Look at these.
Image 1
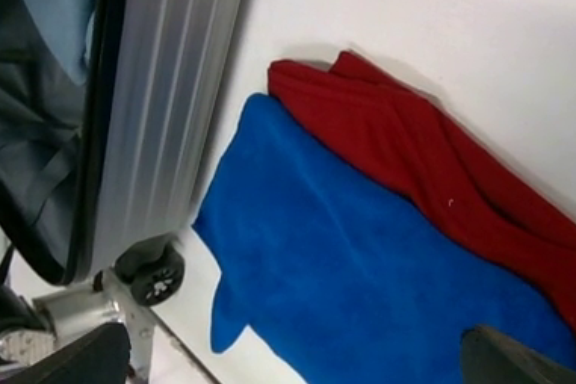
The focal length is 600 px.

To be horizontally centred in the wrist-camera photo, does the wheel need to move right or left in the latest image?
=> right
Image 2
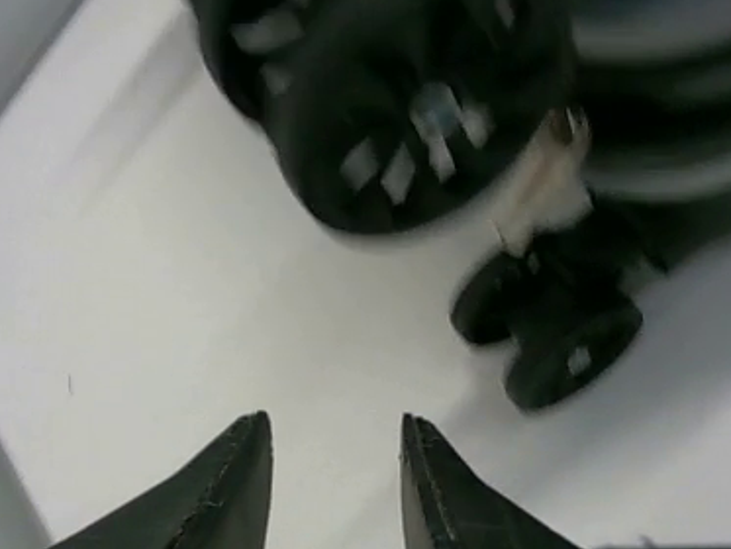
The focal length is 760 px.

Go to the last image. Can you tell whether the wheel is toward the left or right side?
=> right
